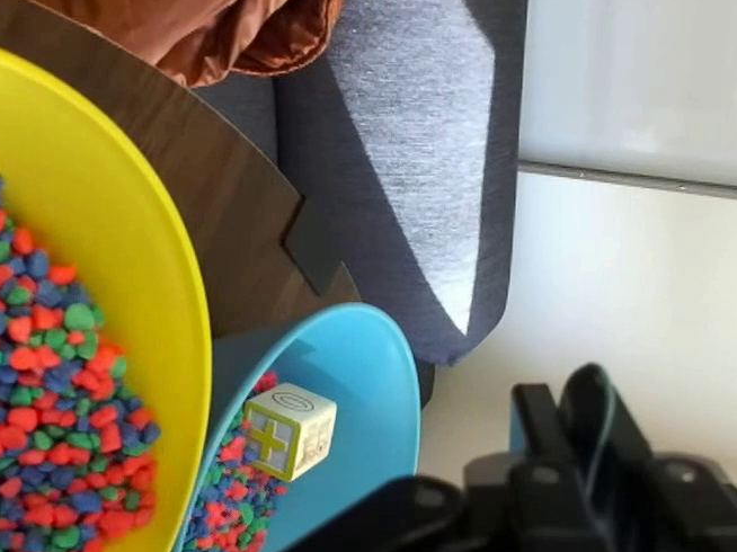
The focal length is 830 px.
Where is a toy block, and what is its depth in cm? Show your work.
Location: (298, 430)
Endpoints: (269, 473), (301, 389)
Apparent size = √((301 − 269)² + (473 − 389)²) = 90 px
Physical size ≈ 4.0 cm
Distance = focal length × physical size / apparent size = 830 × 4.0 / 90 = 36.9 cm
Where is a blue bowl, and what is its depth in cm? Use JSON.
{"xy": [370, 376], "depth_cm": 35.4}
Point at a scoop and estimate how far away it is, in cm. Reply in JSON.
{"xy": [589, 410], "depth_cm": 15.7}
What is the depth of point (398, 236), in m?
1.620
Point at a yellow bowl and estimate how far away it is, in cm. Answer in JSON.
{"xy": [127, 217], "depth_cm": 22.1}
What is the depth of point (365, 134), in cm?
154.7
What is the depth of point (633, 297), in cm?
202.4
